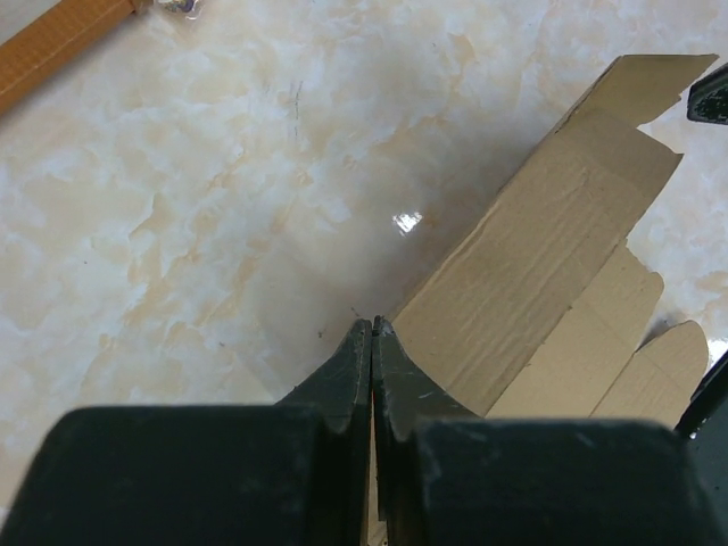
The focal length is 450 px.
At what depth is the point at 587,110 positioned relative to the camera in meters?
0.198

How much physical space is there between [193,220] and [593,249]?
200 mm

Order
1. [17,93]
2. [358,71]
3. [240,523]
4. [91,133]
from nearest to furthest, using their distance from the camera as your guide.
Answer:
[240,523]
[17,93]
[91,133]
[358,71]

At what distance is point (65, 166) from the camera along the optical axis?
0.234m

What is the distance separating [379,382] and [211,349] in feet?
0.579

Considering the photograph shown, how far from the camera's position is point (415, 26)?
0.278 meters

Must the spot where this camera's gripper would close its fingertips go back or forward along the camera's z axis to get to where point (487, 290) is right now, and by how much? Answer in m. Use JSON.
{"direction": "forward", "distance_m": 0.026}

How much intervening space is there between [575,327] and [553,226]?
12.8 cm

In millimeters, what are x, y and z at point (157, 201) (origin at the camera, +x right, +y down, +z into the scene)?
(-116, -39, 242)

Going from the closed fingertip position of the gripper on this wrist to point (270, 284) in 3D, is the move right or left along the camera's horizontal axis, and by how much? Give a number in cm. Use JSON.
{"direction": "left", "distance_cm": 5.7}

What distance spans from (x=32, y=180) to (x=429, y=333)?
0.724 feet

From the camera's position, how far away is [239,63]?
0.837 feet

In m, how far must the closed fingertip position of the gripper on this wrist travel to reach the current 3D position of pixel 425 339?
0.030

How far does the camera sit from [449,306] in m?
0.174

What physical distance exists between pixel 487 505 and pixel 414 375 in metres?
0.066

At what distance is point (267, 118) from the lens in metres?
0.256

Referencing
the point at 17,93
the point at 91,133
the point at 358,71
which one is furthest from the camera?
the point at 358,71

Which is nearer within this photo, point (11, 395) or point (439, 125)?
point (11, 395)

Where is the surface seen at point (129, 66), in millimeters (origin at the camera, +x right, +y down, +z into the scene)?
(-133, -115, 243)

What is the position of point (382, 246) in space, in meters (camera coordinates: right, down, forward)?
(0.008, -0.016, 0.265)

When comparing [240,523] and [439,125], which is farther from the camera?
[439,125]

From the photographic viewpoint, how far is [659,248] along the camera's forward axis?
11.91 inches

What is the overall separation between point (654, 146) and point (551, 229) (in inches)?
2.70

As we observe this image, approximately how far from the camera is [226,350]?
0.801ft

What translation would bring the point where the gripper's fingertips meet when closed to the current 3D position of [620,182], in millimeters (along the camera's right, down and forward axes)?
(103, -57, 34)

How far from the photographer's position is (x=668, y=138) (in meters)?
0.309

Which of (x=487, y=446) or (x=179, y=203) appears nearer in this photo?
(x=487, y=446)
